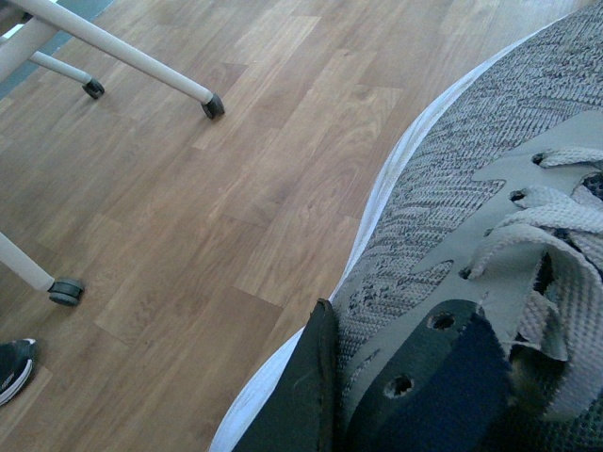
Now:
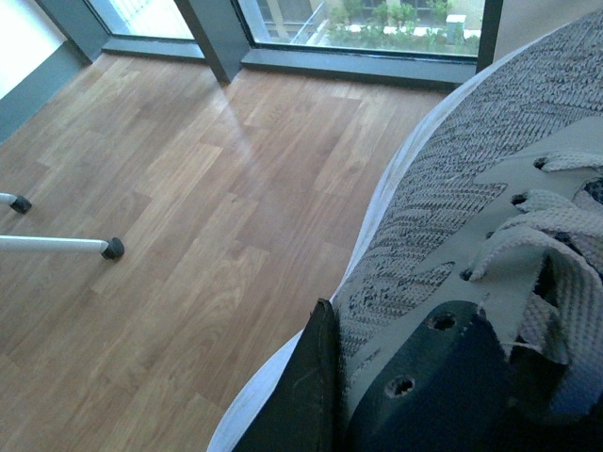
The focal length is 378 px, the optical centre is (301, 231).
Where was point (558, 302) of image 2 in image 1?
on the gripper
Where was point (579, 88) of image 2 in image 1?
moved
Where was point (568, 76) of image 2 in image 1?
moved
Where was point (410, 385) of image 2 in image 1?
on the gripper
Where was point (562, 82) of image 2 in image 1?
moved
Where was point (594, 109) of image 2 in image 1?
moved
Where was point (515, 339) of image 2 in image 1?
on the gripper
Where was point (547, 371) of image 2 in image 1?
on the gripper
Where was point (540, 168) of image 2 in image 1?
on the gripper
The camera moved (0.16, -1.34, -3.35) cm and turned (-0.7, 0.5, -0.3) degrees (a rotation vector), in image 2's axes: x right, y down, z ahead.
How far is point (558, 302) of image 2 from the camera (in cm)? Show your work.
Match in image 1: it moves with the camera, so can't triangulate
Depth ≈ 6.8 cm
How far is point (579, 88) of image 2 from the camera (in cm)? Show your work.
Match in image 1: it moved, so can't triangulate
Depth ≈ 10.9 cm
